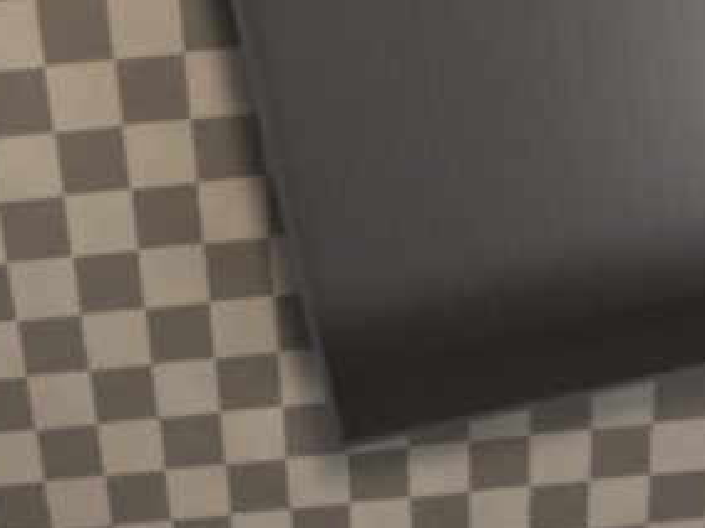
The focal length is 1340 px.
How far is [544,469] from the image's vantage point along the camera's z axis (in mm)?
519

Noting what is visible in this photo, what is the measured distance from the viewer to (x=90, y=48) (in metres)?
0.43

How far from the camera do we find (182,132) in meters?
0.44

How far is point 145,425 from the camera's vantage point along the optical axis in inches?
19.21
